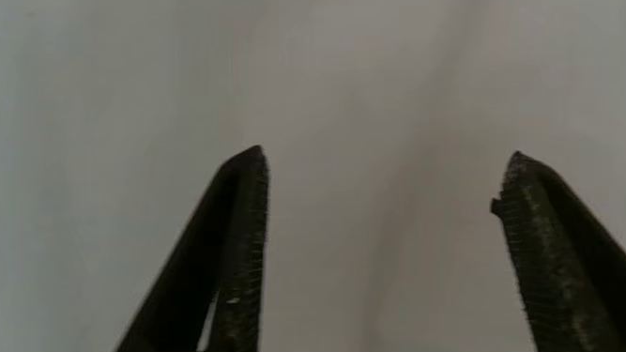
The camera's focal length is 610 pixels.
Any idea how far the surface at (376, 52) is from the surface at (406, 41)? [millimeters]

about 9 mm

What's the distance from my viewpoint to the surface at (212, 62)? [millimeters]

about 169 mm

From the viewpoint of this shot, is the surface at (406, 41) under 300 mm away?

yes

Camera-to-surface at (408, 8) range? [millimeters]

about 166 mm

Is it more than 300 mm from the camera to the surface at (542, 31)?

no

